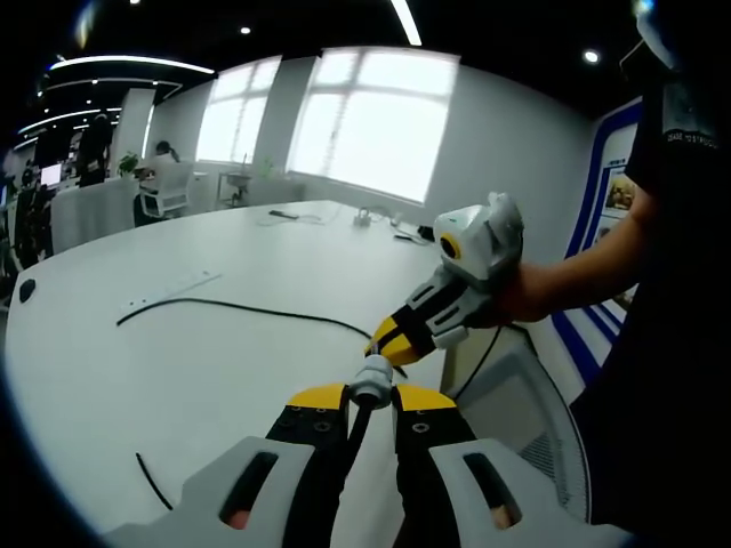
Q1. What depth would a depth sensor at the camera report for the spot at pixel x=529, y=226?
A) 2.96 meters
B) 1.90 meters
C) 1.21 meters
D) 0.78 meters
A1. B

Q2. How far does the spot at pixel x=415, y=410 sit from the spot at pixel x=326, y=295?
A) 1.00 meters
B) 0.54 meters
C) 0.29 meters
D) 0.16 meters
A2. B

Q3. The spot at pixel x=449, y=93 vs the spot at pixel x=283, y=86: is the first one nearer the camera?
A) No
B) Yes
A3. B

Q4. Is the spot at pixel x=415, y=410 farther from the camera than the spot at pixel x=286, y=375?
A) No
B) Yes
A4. A

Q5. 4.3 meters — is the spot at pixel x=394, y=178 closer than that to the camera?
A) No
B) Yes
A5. B

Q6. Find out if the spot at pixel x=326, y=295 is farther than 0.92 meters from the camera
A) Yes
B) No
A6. B

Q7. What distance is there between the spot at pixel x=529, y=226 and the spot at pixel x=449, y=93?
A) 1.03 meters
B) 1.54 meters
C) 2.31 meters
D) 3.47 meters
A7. B

